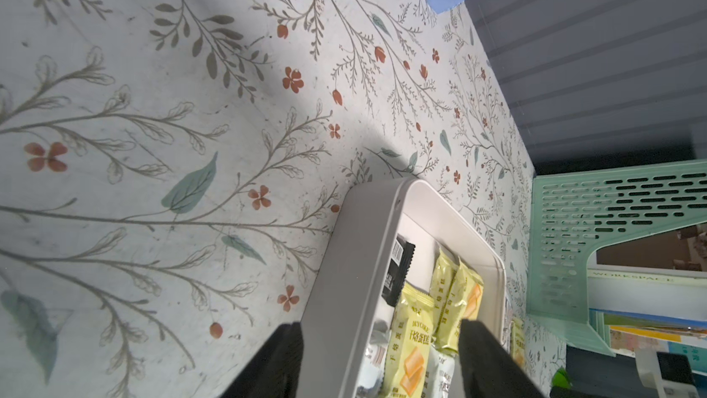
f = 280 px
Pushing it toward the image centre, which direction does the pale yellow packet seen at [463, 303] go: left or right?
Answer: Left
In a y-up frame laid over the photo, is the y component of the offset vector from the pale yellow packet seen at [463, 303] toward the white packet seen at [443, 374] positive or negative?
Answer: Negative
